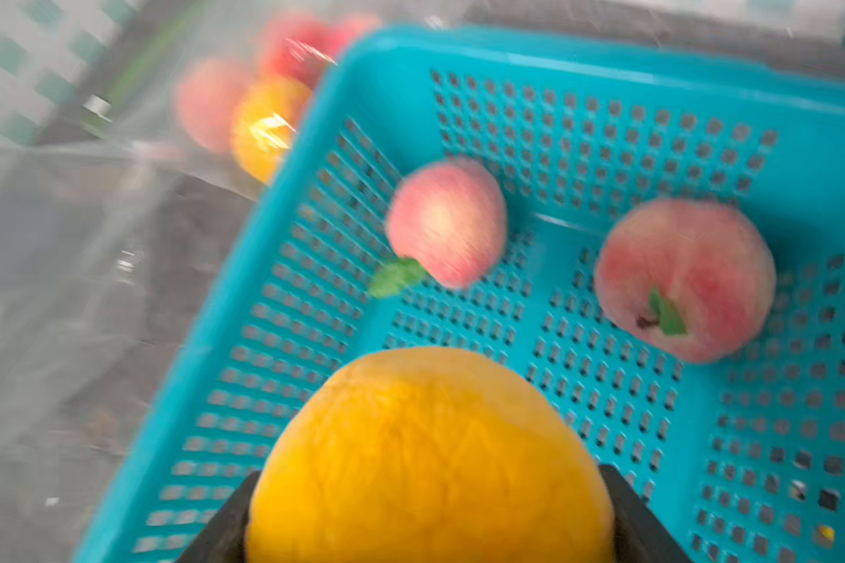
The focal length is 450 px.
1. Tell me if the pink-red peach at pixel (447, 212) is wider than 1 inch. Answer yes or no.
yes
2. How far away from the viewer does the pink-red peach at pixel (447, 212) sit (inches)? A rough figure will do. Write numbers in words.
nine inches
